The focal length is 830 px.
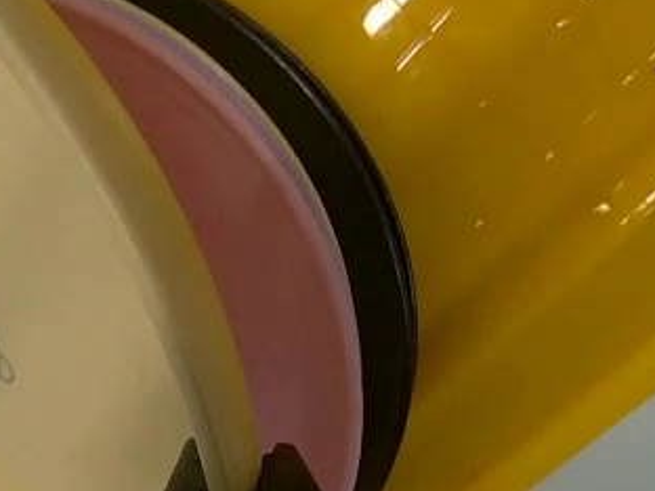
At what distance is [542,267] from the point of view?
0.252 metres

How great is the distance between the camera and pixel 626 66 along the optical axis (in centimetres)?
23.0

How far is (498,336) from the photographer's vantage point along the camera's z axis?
0.845ft

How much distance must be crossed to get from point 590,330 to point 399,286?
0.058 meters

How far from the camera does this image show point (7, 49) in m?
0.100

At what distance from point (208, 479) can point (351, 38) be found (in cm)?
15.9

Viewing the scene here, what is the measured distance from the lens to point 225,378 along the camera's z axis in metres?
0.111

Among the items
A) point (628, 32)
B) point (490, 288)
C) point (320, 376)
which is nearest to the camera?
point (320, 376)

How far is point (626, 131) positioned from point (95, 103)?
172 mm

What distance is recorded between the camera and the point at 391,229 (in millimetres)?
199

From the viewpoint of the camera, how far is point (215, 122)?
6.85 inches

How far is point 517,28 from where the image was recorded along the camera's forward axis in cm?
23.1

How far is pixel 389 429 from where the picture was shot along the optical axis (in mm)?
207

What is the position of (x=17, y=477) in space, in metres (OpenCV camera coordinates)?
(-0.074, 0.055, 0.187)

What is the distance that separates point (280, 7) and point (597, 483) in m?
0.180

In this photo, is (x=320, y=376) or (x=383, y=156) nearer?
(x=320, y=376)

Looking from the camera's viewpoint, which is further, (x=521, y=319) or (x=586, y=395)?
(x=521, y=319)

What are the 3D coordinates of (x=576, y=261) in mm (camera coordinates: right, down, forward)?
(72, 5, 249)

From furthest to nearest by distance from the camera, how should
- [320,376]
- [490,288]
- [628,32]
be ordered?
[490,288]
[628,32]
[320,376]

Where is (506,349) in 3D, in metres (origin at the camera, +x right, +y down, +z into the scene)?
(0.054, 0.032, 0.252)

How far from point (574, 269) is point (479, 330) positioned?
0.033 meters

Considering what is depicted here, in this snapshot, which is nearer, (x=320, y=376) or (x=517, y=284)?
(x=320, y=376)

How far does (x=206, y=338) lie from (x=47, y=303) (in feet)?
0.226
